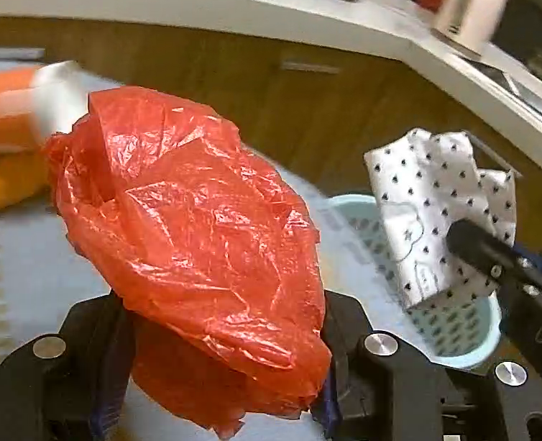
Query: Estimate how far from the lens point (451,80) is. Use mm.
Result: 741 mm.
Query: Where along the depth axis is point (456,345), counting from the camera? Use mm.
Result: Somewhere near 521 mm.
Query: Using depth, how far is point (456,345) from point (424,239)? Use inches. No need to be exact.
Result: roughly 15 in
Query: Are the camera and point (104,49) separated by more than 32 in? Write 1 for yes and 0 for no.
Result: 0
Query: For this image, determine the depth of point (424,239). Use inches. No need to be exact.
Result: 9 in from the camera.
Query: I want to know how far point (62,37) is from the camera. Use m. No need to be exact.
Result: Close to 0.40 m.
